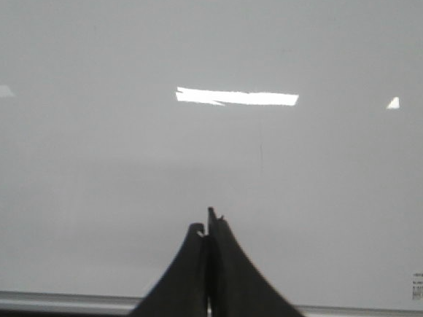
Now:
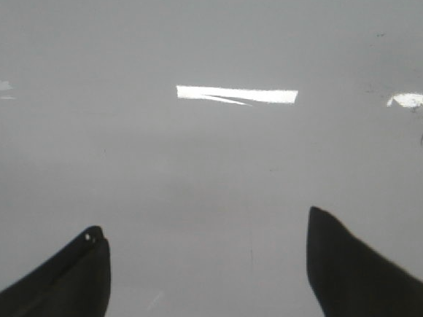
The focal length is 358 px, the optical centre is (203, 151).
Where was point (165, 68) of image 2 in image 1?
out of view
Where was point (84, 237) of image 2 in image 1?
on the gripper
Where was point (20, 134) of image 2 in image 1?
[0, 11]
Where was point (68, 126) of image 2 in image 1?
[54, 2]
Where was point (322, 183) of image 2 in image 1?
[342, 66]
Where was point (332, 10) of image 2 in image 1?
out of view
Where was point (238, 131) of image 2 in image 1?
[246, 7]
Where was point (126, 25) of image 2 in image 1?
out of view
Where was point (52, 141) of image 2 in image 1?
[36, 19]
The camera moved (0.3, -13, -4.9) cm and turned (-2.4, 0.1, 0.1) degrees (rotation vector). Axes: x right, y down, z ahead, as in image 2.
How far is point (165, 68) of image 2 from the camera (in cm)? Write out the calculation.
Match in image 1: out of view, so can't triangulate
Depth ≈ 38.2 cm
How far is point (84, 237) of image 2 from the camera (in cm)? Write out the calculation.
Match in image 1: it moves with the camera, so can't triangulate
Depth ≈ 10.4 cm
